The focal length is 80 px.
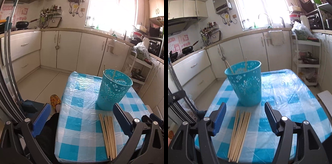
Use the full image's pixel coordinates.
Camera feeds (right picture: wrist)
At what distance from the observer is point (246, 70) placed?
0.34 m

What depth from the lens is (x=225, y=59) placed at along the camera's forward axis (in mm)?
1258

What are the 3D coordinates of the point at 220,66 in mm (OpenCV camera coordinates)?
(-549, -296, 1365)

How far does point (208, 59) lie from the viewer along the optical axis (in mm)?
1321

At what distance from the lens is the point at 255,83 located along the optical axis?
259mm

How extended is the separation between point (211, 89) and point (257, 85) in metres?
1.31

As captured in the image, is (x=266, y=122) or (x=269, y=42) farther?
(x=269, y=42)

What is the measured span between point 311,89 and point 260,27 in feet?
4.71

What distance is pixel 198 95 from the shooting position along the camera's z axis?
1.14 m

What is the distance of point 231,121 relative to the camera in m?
0.26

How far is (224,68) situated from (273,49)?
0.90 meters

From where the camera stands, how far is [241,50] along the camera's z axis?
111.1 cm

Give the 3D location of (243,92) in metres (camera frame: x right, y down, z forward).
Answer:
(-0.021, 0.035, 0.264)

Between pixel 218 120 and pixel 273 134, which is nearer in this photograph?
pixel 218 120

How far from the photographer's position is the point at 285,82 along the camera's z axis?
39.5 centimetres

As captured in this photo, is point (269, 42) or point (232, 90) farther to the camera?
point (269, 42)

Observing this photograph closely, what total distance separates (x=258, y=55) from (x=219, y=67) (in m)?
0.77
